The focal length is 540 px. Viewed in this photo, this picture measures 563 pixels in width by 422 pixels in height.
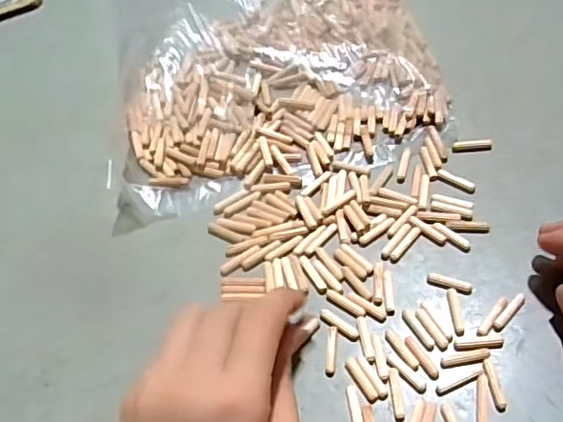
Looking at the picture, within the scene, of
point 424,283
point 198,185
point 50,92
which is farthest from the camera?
point 50,92

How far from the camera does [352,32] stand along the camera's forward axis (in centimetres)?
49.3

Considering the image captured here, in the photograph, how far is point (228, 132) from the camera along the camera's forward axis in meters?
0.45

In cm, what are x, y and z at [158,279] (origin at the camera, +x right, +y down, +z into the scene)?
(-8.1, 4.9, 38.6)

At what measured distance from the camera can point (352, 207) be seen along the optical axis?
385 mm

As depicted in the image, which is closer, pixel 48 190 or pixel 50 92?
pixel 48 190

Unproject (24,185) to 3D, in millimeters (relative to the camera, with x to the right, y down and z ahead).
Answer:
(-192, -16, 460)

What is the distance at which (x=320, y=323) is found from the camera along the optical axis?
339 mm

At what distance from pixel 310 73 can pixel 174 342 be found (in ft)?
0.92

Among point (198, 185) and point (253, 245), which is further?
point (198, 185)

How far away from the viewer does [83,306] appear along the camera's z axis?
384 millimetres

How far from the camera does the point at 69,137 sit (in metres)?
0.48

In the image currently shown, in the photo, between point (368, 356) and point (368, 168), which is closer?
point (368, 356)

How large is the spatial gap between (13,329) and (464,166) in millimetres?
330

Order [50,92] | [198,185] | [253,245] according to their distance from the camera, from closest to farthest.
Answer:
1. [253,245]
2. [198,185]
3. [50,92]

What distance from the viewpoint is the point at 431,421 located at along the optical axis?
28.9 centimetres

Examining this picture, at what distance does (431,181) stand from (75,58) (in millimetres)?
347

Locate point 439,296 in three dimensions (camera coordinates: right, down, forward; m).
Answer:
(0.102, 0.055, 0.334)

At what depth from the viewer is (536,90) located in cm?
42.8

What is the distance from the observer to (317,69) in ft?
1.56

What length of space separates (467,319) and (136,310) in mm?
216

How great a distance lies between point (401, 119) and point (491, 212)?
0.11 meters

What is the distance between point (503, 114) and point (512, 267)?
14.2 cm
